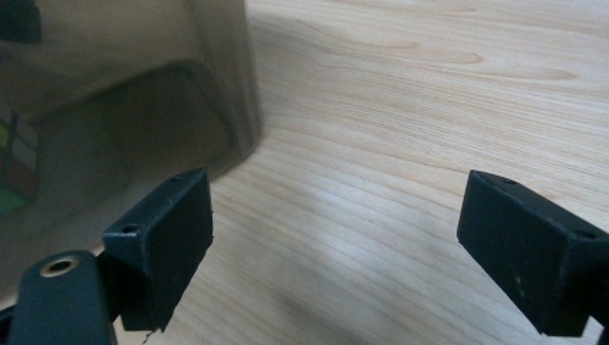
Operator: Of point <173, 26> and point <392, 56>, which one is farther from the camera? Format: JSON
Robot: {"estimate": "point <173, 26>"}
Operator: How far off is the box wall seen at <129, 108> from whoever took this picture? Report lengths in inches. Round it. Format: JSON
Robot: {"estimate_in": 8}
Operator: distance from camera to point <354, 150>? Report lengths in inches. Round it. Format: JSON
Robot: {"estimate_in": 6}
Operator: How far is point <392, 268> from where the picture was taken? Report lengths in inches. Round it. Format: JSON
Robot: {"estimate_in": 5}
